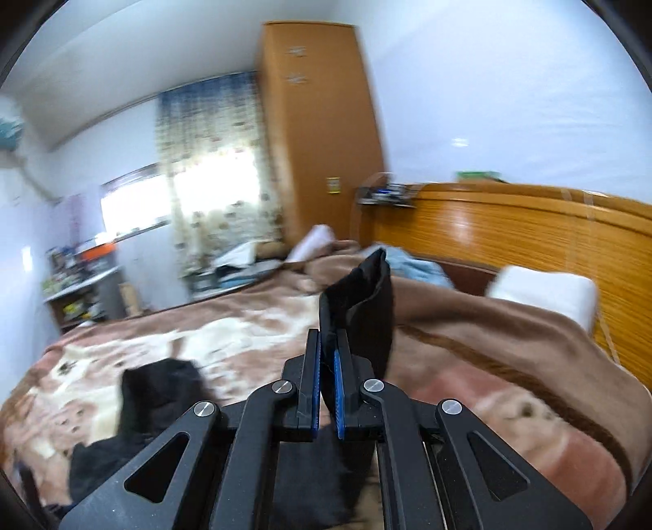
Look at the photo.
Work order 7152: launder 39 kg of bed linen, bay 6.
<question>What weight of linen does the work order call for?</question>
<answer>The work order calls for 39 kg of bed linen.</answer>
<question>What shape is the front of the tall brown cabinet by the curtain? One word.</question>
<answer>Rectangular</answer>
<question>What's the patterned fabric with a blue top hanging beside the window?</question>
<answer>It's a curtain.</answer>
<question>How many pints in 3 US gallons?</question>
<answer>24 pints</answer>
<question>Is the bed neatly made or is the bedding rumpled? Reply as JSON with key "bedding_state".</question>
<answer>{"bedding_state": "rumpled"}</answer>
<question>What depth would a depth sensor at the camera report for the surface at (172, 193)? No need to be exact.</question>
<answer>63 inches</answer>
